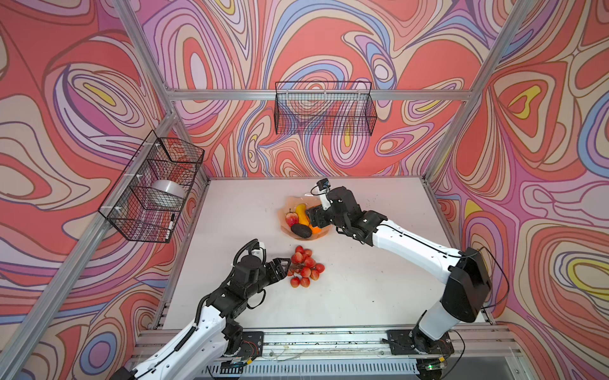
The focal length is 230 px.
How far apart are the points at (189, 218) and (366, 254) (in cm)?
86.2
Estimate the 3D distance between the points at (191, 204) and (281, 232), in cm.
50.5
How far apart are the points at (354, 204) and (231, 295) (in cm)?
40.0
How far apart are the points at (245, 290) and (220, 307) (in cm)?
6.9
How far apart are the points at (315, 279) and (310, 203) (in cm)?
36.2
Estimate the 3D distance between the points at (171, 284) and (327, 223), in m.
0.682
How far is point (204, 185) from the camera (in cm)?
126.6
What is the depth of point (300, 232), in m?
0.953
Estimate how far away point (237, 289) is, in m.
0.616
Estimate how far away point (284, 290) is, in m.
0.861
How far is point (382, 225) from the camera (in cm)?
54.2
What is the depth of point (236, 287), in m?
0.617
